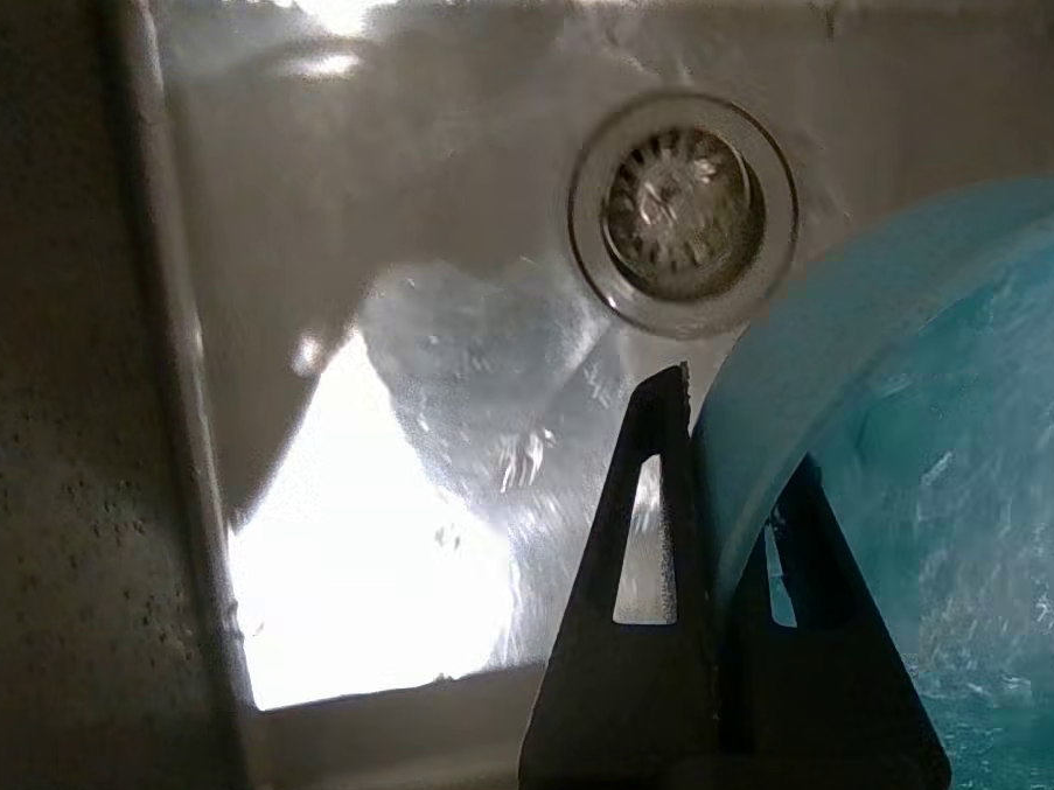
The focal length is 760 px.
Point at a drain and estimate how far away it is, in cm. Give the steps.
Pixel: (684, 200)
Edges: (682, 96), (682, 336)
Size in the image = 336 - 96 = 240 px
Real size ≈ 11.3 cm
Depth = focal length * real size / size in the image = 760 * 11.3 / 240 = 35.8 cm
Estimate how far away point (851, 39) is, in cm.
36.3
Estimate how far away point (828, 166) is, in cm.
37.9
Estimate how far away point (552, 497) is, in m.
0.368
